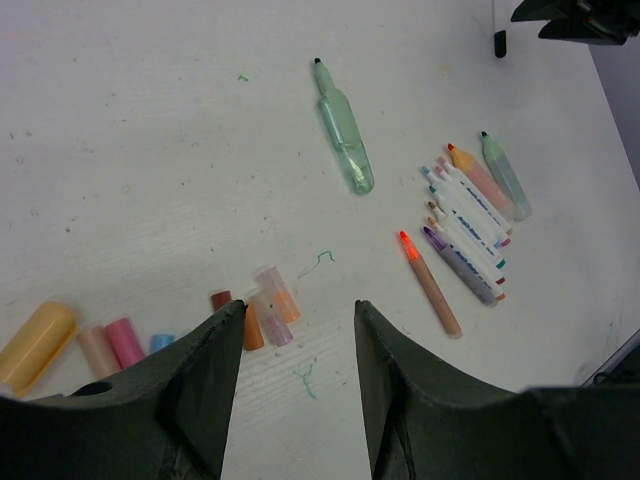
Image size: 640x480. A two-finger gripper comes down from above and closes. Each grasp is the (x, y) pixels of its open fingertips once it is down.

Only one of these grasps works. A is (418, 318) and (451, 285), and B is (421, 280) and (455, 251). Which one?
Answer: A

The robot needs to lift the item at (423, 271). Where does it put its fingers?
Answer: [[416, 296], [438, 277]]

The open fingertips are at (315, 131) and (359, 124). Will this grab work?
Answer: Yes

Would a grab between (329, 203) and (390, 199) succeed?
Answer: No

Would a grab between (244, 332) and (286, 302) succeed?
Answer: No

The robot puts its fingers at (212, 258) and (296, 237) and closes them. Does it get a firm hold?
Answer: No

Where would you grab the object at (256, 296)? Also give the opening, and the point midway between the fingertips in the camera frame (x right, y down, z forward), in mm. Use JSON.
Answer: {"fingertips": [[226, 323], [311, 300]], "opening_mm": 63, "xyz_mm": [-37, 46, 264]}

